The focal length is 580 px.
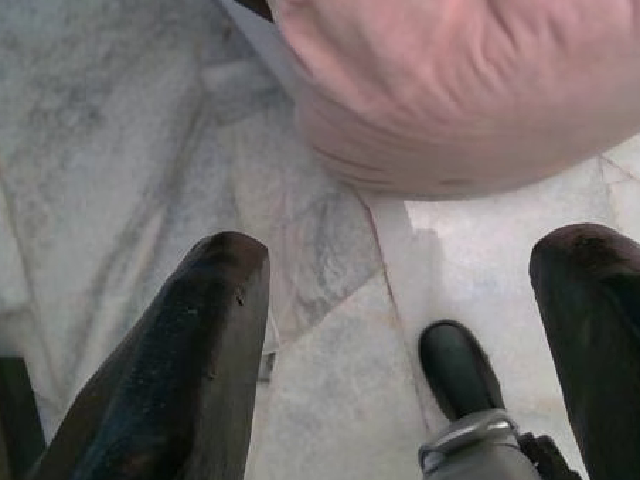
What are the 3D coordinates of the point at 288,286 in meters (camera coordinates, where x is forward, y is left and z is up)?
(0.679, 0.036, -0.053)

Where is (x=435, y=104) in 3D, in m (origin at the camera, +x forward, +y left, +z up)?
(0.372, -0.075, 0.089)

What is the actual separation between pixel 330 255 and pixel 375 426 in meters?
0.199

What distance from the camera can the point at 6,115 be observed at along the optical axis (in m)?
0.764

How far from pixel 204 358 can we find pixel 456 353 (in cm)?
59.3

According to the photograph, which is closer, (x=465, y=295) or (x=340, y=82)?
(x=340, y=82)

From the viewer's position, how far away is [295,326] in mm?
677

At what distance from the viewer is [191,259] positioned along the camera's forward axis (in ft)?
0.279

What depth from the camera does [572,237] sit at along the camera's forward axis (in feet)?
0.307

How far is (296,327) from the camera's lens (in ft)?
2.219

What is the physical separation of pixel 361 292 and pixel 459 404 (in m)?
0.159

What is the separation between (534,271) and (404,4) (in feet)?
0.921

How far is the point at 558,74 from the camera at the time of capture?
36.0cm

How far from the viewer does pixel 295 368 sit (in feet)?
2.218

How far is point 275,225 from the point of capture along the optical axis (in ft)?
2.239

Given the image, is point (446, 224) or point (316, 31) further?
point (446, 224)

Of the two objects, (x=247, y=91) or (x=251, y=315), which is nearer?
(x=251, y=315)

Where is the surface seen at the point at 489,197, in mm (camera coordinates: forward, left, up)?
(636, -189, 47)

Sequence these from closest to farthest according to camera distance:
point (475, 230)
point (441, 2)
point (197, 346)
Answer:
1. point (197, 346)
2. point (441, 2)
3. point (475, 230)

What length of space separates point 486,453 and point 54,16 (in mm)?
730

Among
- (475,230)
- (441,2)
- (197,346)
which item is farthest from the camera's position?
(475,230)

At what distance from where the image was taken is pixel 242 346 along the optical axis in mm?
81

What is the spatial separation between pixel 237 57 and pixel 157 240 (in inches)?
9.39
